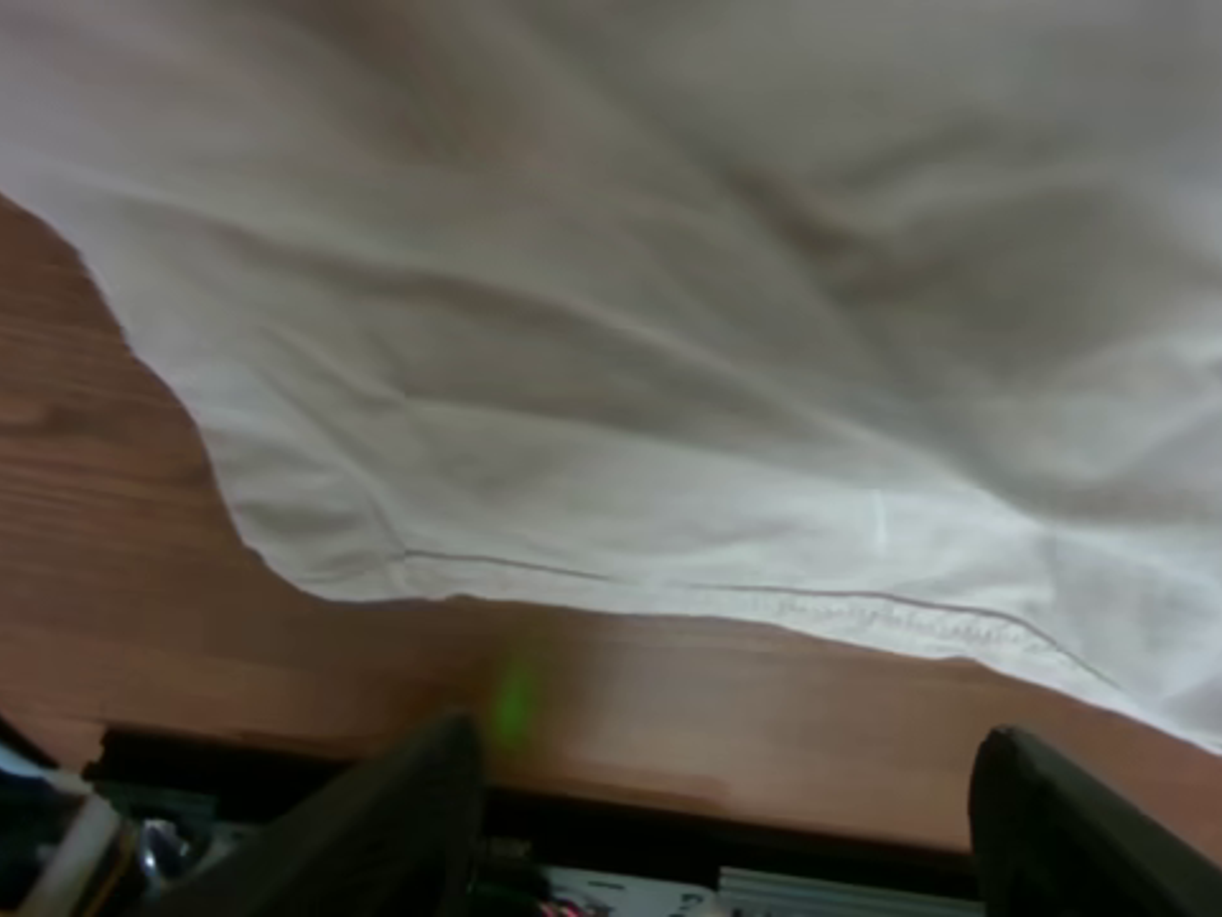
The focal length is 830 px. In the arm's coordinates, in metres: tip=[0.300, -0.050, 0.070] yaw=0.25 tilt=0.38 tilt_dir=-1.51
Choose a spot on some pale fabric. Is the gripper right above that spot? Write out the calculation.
Pale fabric: pixel (915, 327)
Going straight down, the gripper lands at: (764, 321)
Error right in the image ≈ 0.027 m
Error up in the image ≈ 0.000 m
Image right, in the arm's axes = (cos(yaw), sin(yaw)) = (cos(0.25), sin(0.25)) = (0.969, 0.247)
Image up, in the arm's axes = (-sin(yaw), cos(yaw)) = (-0.247, 0.969)
Move = error right · image right + error up · image up = 0.027 · (0.969, 0.247) + 0.000 · (-0.247, 0.969) = (0.026, 0.007) m
New position = tip + move = (0.300, -0.050) + (0.026, 0.007) = (0.326, -0.043) m
Distance to move = √(0.026² + 0.007²) = 0.027 m
Lined up (within 0.02 m)? 0.027 ≥ 0.02, so no
